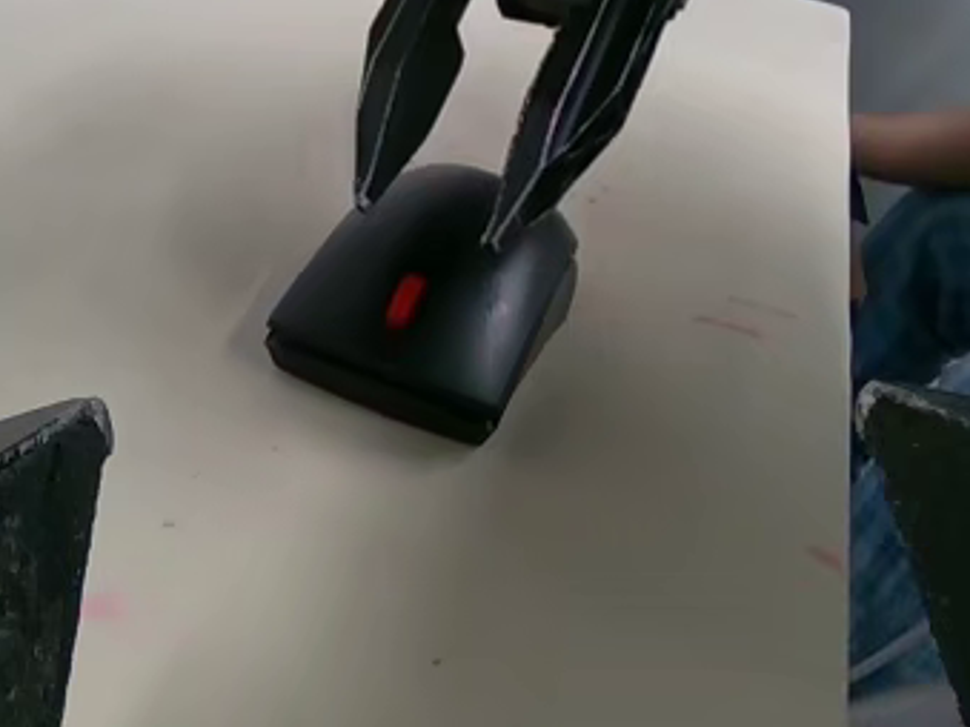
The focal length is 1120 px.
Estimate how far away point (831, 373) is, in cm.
31.6
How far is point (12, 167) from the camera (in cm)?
32.5
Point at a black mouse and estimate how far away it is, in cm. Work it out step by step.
Location: (422, 324)
Opposite edges: (334, 237), (530, 361)
Size in pixels = √((530 - 334)² + (361 - 237)²) = 232 px
Actual size ≈ 5.7 cm
Depth = focal length × actual size / size in pixels = 1120 × 5.7 / 232 = 27.5 cm
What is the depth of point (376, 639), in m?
0.198
